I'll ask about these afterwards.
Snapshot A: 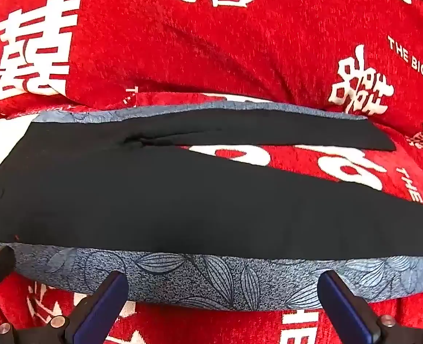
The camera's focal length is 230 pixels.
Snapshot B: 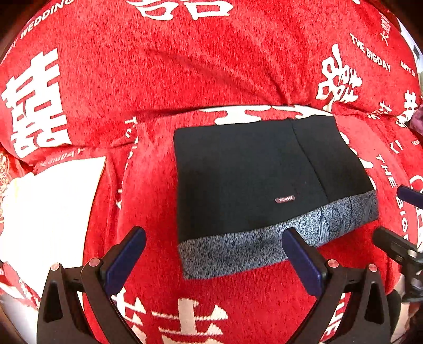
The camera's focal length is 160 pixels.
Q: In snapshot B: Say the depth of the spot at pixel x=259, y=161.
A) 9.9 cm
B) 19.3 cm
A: B
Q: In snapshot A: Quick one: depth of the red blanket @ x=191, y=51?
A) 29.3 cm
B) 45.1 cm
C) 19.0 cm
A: B
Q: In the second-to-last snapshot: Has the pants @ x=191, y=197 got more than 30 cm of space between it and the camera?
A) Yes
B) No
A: B
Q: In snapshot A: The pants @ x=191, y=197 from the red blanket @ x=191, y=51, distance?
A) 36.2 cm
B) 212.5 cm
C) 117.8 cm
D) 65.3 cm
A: A
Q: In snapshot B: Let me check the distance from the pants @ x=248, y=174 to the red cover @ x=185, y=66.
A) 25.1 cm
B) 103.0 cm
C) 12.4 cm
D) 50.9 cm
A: A
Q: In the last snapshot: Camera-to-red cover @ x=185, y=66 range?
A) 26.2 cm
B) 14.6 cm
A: A
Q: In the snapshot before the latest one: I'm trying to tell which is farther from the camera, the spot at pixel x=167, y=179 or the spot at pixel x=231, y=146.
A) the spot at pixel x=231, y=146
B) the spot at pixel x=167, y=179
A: A
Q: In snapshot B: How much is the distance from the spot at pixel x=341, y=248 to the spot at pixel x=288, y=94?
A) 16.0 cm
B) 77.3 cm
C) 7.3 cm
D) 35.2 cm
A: D
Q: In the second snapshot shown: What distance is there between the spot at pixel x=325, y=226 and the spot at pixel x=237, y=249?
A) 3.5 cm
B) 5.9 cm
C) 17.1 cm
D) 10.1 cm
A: D
